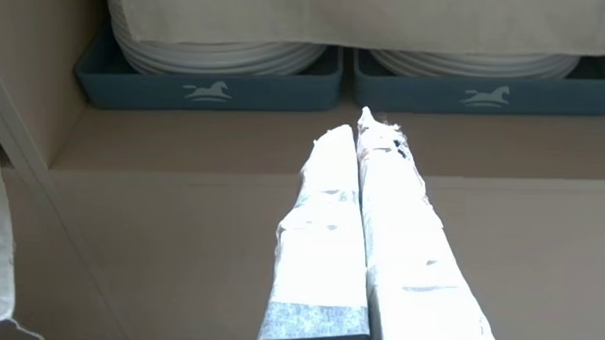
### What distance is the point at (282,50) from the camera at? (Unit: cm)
46.2 cm

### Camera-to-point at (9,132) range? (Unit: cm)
41.5 cm

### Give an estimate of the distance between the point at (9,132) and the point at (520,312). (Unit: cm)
52.9 cm

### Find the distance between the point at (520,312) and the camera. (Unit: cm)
54.3 cm

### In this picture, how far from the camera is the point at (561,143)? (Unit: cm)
44.7 cm

